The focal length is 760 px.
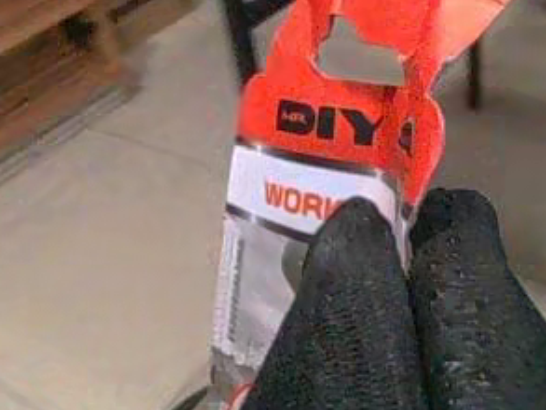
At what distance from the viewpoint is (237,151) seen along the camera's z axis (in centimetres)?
12.5

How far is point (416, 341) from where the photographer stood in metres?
0.07

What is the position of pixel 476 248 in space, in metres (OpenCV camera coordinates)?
(0.021, 0.005, 0.078)

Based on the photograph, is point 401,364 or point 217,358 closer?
point 401,364

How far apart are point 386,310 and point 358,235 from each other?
0.01 m

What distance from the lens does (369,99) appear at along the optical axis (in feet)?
0.35

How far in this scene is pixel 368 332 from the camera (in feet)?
0.22

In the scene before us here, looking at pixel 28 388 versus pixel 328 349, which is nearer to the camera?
pixel 328 349

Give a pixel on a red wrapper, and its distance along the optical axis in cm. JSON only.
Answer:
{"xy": [429, 8], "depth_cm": 9.5}

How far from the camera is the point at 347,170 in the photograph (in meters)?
0.11

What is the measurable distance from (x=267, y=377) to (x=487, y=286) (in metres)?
0.02

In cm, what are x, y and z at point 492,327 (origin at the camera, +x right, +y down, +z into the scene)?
(2.0, 1.1, 6.7)

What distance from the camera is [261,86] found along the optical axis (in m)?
0.12

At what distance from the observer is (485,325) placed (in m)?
0.07

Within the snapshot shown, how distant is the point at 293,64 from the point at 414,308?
0.06m

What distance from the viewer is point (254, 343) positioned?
130mm

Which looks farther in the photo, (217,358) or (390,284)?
(217,358)

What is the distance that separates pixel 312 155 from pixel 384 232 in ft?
0.12
